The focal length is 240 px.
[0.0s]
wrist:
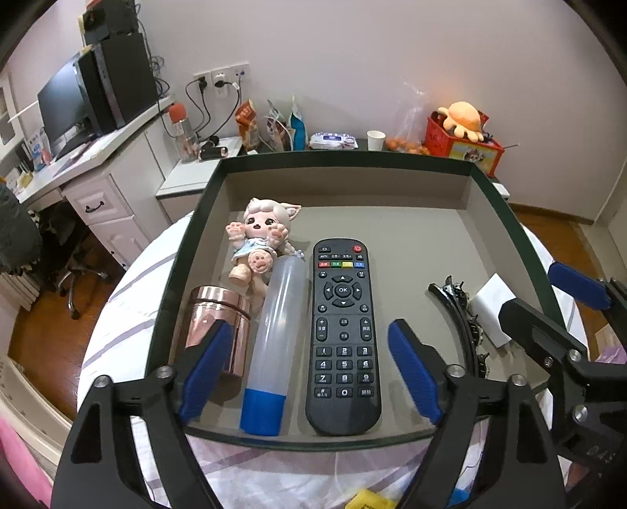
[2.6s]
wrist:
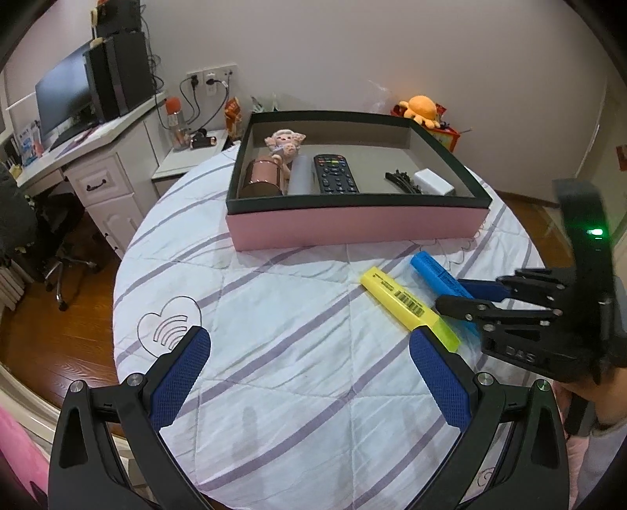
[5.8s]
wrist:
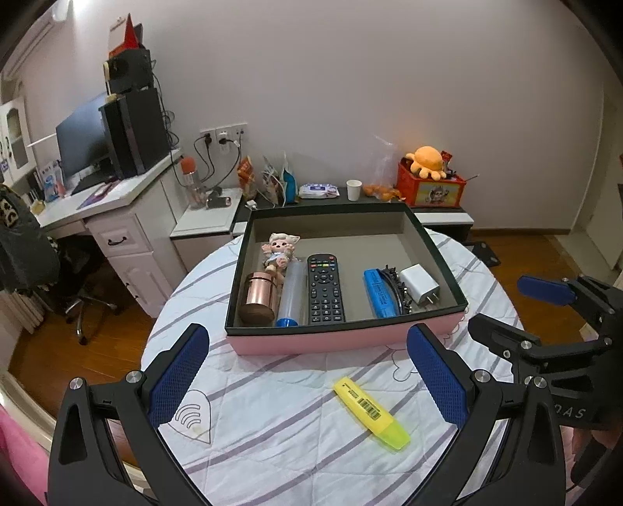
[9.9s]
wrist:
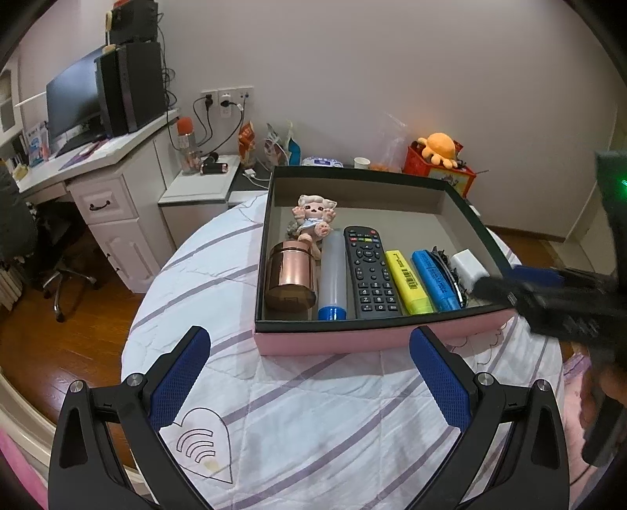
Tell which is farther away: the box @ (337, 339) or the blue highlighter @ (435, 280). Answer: the blue highlighter
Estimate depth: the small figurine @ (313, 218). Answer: 26.4 cm
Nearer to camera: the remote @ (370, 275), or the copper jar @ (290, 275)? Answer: the copper jar
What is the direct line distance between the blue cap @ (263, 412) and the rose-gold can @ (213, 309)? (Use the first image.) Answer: 6.8 cm
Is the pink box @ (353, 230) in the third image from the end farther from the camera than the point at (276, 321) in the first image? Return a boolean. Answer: true
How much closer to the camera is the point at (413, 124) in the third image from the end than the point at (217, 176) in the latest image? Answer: 59.0 cm
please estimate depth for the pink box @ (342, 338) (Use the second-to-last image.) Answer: 24.9 cm
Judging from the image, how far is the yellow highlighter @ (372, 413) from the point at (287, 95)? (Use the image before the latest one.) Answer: 117.8 cm
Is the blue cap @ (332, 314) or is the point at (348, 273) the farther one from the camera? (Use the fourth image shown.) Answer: the point at (348, 273)
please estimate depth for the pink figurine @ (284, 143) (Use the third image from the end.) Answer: 28.7 cm
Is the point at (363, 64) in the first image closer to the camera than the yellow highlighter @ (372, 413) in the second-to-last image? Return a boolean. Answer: false
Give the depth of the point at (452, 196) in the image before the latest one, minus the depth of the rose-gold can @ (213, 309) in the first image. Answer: 91.2 cm
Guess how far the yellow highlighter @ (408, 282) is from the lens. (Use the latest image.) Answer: 23.7 cm
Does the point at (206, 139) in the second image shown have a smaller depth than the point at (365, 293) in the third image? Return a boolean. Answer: false
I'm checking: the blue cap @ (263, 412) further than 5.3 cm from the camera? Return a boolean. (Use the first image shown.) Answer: true
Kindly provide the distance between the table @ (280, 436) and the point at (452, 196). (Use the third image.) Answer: 126.0 cm
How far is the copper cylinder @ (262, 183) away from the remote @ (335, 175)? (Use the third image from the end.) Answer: 10.1 cm
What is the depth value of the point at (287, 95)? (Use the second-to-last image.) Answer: 93.8 cm
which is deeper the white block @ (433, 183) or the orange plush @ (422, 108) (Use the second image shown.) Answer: the orange plush
